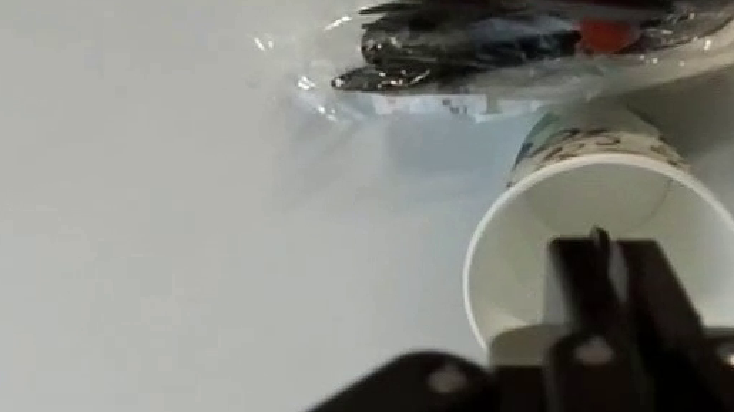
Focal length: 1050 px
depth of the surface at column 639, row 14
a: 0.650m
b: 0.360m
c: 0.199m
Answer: b
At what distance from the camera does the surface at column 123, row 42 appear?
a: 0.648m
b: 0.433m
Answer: b
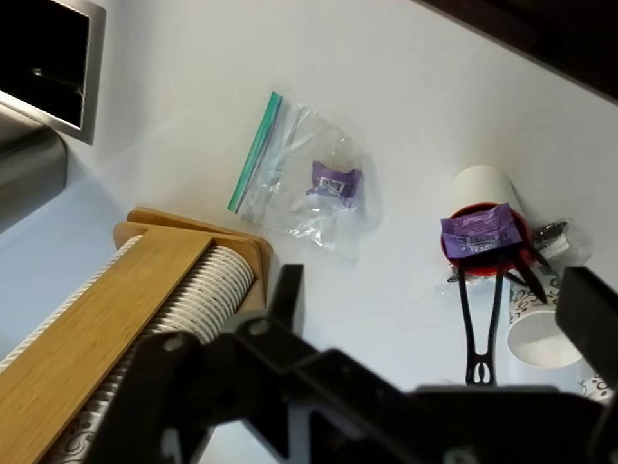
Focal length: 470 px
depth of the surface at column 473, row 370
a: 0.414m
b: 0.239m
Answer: a
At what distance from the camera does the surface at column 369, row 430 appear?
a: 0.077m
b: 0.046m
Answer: a
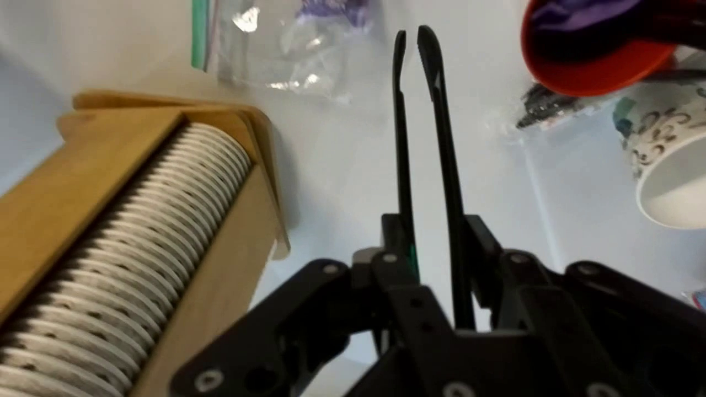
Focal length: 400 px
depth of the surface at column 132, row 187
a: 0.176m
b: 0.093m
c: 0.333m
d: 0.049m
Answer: c
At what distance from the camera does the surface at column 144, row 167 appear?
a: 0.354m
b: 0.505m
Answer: a
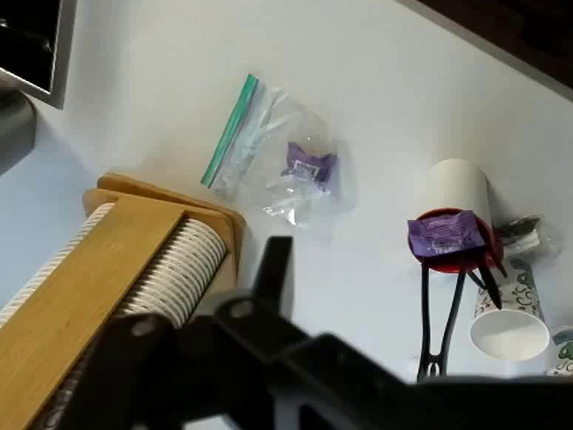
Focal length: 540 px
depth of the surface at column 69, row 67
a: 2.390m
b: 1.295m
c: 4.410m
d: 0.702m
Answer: d
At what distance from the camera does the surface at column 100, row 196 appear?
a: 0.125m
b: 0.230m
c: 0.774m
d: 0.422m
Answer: c
